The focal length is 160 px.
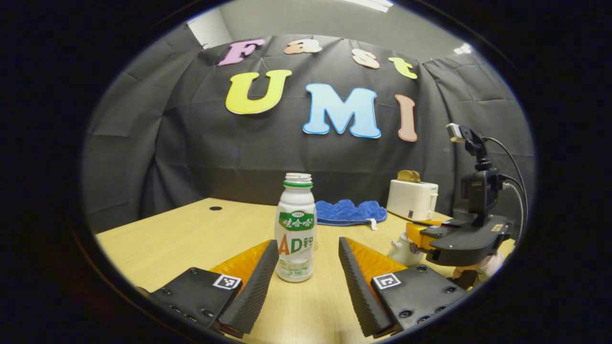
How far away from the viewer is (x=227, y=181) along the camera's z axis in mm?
653

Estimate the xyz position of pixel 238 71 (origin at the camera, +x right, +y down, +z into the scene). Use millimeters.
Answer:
(-409, -700, 646)

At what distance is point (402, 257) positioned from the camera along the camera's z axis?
218mm

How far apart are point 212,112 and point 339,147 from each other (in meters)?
0.695

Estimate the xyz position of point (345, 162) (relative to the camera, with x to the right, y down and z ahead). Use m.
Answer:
(0.176, -0.062, 0.669)

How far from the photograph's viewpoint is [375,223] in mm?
448

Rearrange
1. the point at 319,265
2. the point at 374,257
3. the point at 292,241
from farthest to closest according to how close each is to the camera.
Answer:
the point at 319,265 → the point at 292,241 → the point at 374,257

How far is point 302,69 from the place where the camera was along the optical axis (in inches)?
25.93

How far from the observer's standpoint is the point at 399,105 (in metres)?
0.679

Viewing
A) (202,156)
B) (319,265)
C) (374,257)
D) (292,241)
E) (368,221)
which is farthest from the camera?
(202,156)

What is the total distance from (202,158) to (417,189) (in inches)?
38.71

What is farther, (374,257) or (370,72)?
(370,72)

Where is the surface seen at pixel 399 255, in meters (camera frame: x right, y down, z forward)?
(0.189, 0.187, 0.225)

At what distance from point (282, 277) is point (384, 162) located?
2.250ft

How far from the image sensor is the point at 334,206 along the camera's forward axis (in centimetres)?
59.3

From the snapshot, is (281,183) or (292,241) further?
(281,183)

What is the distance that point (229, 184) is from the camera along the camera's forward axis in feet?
2.147

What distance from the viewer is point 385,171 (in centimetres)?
67.7

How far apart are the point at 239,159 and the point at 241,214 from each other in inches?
11.17

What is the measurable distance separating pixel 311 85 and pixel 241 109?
384 mm

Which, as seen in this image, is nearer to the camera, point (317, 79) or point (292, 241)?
point (292, 241)

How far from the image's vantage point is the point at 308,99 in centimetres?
66.1

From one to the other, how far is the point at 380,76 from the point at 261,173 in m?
0.950
